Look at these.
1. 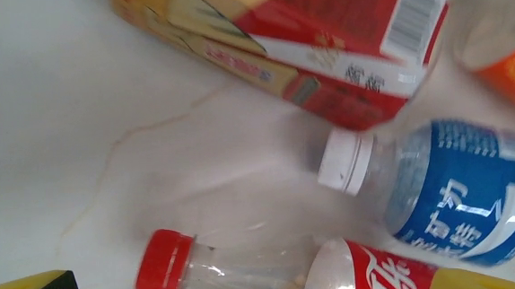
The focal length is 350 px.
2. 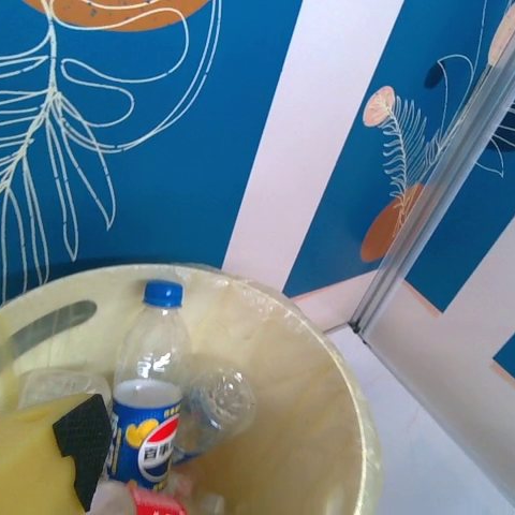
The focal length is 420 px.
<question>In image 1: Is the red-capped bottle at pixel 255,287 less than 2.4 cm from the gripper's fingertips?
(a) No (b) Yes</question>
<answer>a</answer>
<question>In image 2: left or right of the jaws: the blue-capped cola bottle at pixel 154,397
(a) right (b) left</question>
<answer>b</answer>
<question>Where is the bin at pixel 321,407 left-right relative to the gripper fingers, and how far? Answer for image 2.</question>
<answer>right by 0.6 cm</answer>
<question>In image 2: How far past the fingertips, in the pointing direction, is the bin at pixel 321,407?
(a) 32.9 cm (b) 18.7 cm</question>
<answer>b</answer>
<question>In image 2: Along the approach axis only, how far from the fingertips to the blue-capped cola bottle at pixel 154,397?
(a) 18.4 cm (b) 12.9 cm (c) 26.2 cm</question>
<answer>a</answer>
